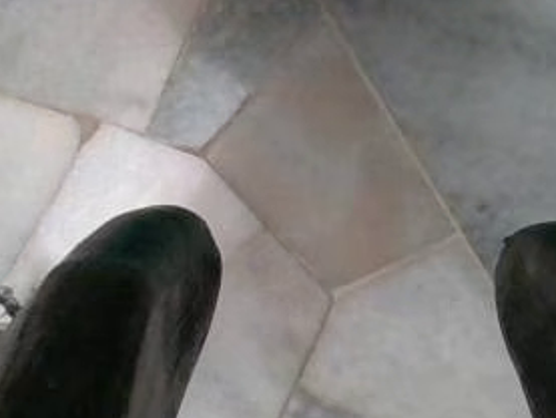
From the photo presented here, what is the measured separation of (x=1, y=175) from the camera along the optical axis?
0.629m

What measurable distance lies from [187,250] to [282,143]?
54.9 cm

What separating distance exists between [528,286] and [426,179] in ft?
1.850

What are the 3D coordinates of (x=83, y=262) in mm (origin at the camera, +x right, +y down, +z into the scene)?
(-19, 5, 77)

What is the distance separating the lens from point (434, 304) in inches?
25.67

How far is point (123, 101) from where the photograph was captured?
0.633 metres

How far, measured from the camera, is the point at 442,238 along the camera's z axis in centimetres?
65.0

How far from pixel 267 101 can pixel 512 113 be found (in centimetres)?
19.9

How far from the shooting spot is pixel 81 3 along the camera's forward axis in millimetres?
629

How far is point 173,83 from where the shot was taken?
635 mm

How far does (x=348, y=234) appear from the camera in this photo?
2.124 feet

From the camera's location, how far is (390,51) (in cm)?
64.2

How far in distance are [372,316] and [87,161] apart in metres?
0.259

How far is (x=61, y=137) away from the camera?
631mm

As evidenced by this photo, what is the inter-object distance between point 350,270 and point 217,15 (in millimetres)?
230

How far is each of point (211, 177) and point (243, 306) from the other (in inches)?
4.19

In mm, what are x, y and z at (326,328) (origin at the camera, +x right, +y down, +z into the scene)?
(39, 97, 650)

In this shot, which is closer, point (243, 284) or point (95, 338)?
point (95, 338)

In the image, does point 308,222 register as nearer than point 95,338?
No

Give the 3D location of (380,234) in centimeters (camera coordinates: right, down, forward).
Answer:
(8.3, 2.0, 64.8)
